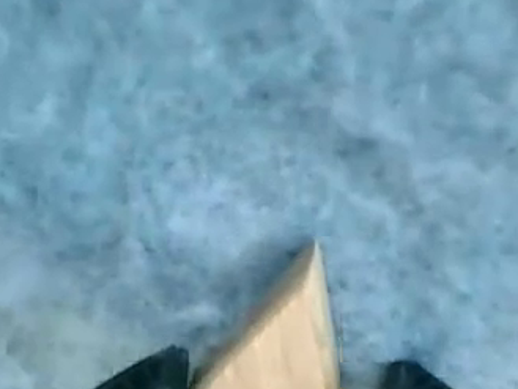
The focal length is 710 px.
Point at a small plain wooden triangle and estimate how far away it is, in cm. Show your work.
Position in the image: (285, 369)
Endpoints: (190, 388), (337, 367)
Span in the image = sqrt((337 - 190)^2 + (388 - 367)^2) = 148 px
Physical span ≈ 2.4 cm
Distance from the camera = focal length * physical span / span in the image = 710 * 2.4 / 148 = 11.5 cm
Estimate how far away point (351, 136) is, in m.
0.09
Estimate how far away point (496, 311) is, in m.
0.10
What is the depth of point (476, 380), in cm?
10.5
